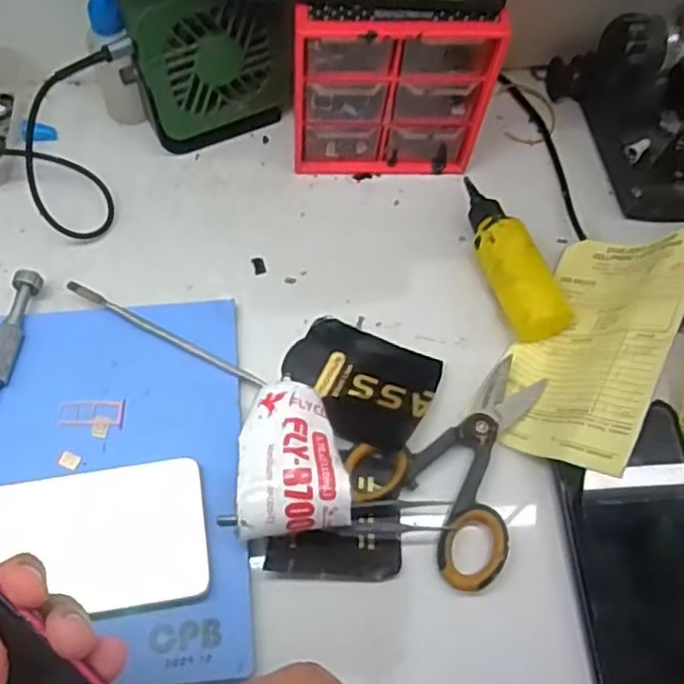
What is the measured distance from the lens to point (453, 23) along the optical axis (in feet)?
1.35

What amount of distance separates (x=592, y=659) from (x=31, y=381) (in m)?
0.35

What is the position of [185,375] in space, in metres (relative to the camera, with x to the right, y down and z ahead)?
(-0.096, 0.020, 0.421)

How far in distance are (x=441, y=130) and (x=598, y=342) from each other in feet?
0.57

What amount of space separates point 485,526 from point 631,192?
26.0 cm

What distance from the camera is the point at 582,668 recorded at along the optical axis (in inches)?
14.35

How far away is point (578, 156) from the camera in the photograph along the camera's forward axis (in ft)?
1.74

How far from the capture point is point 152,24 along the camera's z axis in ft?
1.38

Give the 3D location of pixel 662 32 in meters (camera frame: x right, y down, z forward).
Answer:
(0.201, -0.195, 0.455)

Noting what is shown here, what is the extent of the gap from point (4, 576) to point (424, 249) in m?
0.34

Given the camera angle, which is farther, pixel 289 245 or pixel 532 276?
pixel 289 245

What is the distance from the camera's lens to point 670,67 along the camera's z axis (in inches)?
18.25

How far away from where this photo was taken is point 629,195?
49.8cm

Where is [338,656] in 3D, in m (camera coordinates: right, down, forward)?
(-0.002, 0.164, 0.357)

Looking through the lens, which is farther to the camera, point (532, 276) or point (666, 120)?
point (666, 120)

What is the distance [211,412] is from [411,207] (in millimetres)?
207

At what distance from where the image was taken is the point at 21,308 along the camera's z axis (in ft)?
1.39

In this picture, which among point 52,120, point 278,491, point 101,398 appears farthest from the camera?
point 52,120

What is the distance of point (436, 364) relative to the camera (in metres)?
0.43

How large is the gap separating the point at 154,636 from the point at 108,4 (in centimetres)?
38.6

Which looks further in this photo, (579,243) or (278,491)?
(579,243)

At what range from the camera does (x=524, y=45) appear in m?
0.56

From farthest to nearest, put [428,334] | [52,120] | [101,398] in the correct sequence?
[52,120]
[428,334]
[101,398]
